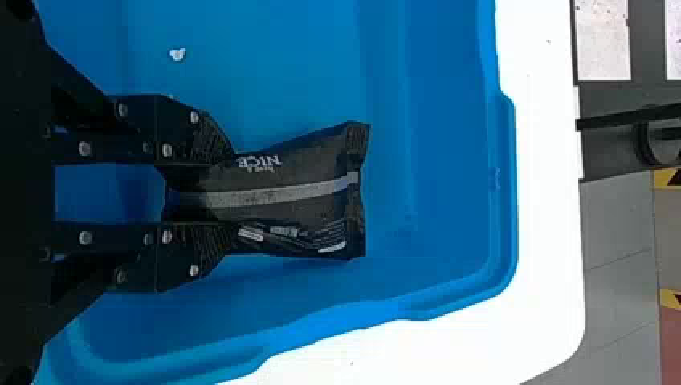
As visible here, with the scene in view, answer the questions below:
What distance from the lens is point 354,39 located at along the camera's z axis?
0.242 m

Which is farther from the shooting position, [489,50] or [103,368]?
[489,50]

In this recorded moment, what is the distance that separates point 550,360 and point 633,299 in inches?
74.33

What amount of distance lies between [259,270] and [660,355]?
2.507m

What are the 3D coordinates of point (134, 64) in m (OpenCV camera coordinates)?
(-0.111, -0.066, 0.181)

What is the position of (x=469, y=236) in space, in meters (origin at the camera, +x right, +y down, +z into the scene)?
(0.082, 0.030, 0.230)

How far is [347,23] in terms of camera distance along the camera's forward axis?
0.239 metres

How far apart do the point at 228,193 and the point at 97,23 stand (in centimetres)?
10.8

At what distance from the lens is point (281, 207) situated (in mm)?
186

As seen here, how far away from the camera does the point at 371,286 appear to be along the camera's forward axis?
0.192 metres

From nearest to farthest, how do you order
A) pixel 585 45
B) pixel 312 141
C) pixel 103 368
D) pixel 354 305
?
pixel 103 368
pixel 354 305
pixel 312 141
pixel 585 45

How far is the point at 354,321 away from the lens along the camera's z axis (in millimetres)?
170

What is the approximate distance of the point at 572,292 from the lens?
1.153 ft

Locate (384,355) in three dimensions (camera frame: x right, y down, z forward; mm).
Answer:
(30, 124, 262)

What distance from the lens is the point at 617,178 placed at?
164.7cm

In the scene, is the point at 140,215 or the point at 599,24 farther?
the point at 599,24

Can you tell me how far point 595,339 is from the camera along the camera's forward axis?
1.602 meters

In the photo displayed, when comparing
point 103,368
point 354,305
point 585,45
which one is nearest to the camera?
point 103,368

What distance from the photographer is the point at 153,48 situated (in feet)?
0.608

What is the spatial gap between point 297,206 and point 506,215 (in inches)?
4.97

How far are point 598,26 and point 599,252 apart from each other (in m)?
1.032

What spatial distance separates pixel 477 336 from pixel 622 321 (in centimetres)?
192.5
